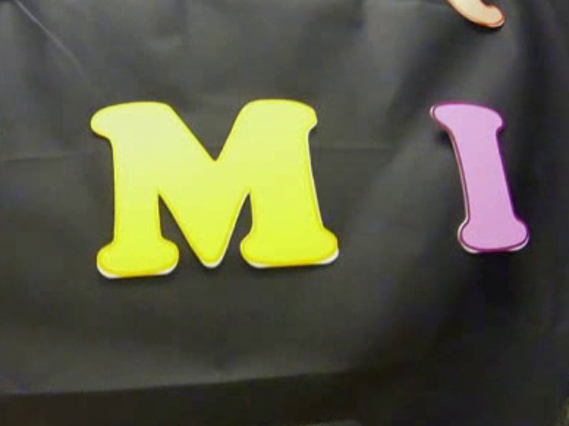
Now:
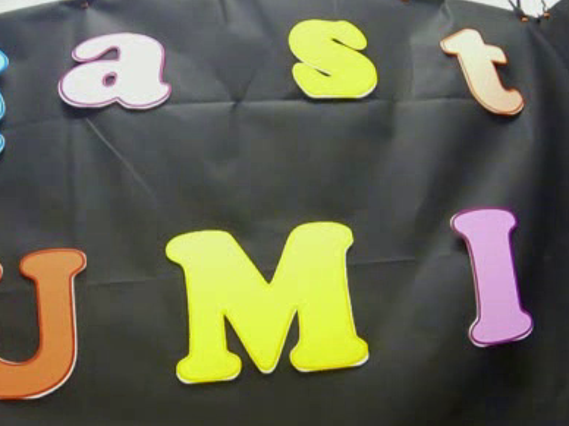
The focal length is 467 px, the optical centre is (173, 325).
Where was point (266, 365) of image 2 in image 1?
[210, 257]
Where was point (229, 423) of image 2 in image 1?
[164, 332]
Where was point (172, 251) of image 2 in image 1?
[98, 122]
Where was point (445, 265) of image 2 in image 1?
[425, 158]
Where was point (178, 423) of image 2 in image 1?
[99, 331]
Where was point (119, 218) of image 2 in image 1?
[40, 93]
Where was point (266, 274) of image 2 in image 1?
[211, 150]
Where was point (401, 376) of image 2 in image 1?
[377, 282]
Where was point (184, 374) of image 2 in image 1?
[106, 265]
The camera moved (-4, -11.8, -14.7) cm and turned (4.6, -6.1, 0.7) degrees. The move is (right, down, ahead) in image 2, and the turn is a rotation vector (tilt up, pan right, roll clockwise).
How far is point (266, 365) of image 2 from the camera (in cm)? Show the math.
Match in image 1: (210, 257)
Lens distortion: too large to triangulate
Estimated depth ~ 71.0 cm
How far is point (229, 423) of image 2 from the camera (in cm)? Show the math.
Match in image 1: (164, 332)
Lens distortion: too large to triangulate
Estimated depth ~ 69.6 cm
